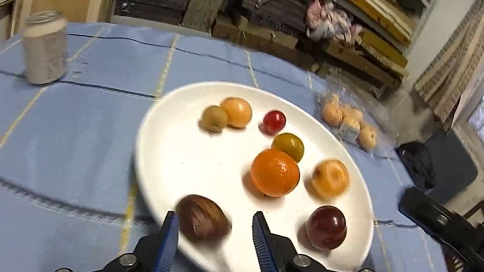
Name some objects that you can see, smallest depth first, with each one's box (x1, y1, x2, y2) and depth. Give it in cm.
1. dark brown fruit: [176, 194, 231, 243], 14.2 cm
2. dark brown fruit: [306, 205, 347, 250], 17.1 cm
3. white can: [22, 11, 67, 85], 18.4 cm
4. small orange fruit: [250, 149, 300, 197], 19.4 cm
5. yellow fruit: [311, 159, 350, 201], 22.1 cm
6. yellow fruit: [271, 133, 304, 163], 23.1 cm
7. green olive fruit: [200, 106, 228, 132], 24.0 cm
8. yellow fruit: [220, 97, 252, 128], 25.7 cm
9. red cherry: [262, 110, 286, 135], 27.1 cm
10. yellow fruit: [357, 125, 377, 151], 37.0 cm
11. yellow fruit: [342, 114, 360, 131], 37.3 cm
12. yellow fruit: [322, 103, 343, 127], 37.4 cm
13. yellow fruit: [342, 104, 364, 123], 37.6 cm
14. clear plastic fruit bag: [317, 70, 397, 158], 37.9 cm

